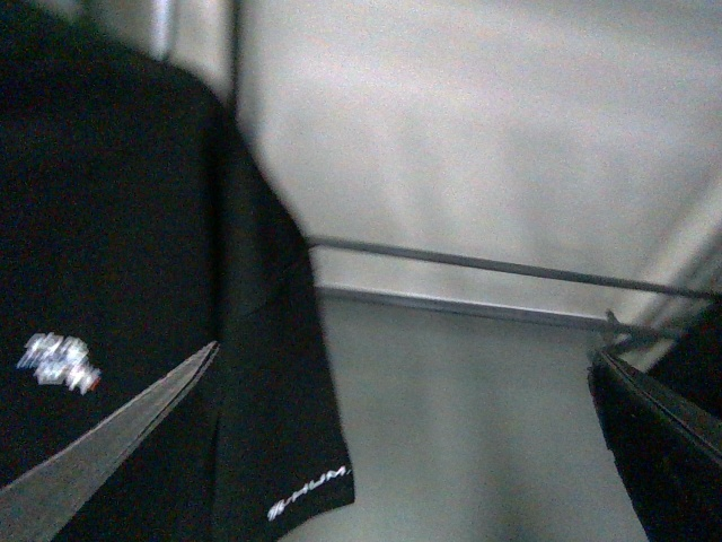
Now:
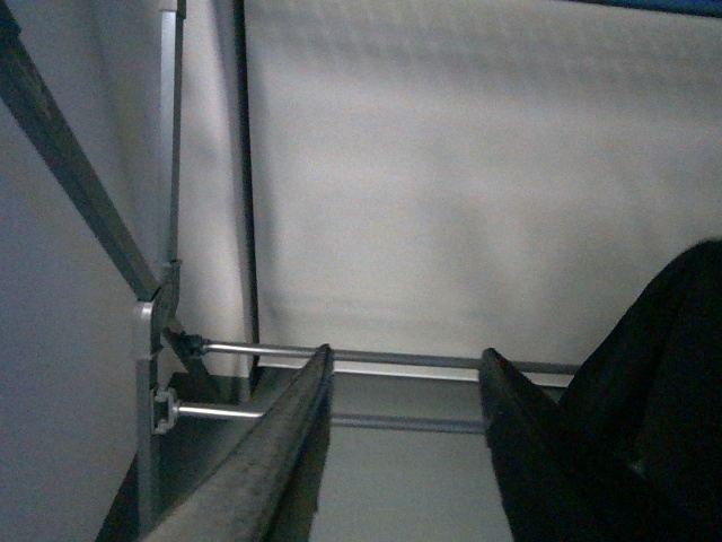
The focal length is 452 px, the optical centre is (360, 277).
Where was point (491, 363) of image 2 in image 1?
on the gripper
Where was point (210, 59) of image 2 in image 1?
out of view
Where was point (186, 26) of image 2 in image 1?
out of view
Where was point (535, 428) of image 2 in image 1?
on the gripper
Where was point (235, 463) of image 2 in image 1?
on the gripper
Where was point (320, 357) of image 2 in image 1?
on the gripper
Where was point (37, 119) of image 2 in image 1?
out of view
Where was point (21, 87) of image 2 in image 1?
out of view
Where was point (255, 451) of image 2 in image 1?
on the gripper
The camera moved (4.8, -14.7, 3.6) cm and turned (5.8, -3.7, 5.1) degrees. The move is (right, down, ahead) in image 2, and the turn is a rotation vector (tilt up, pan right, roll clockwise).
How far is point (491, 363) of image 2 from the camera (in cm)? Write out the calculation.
In image 1: it moves with the camera, so can't triangulate
Depth: about 9.9 cm
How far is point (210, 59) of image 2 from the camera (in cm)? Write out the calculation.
In image 1: out of view, so can't triangulate
Depth: about 93.5 cm
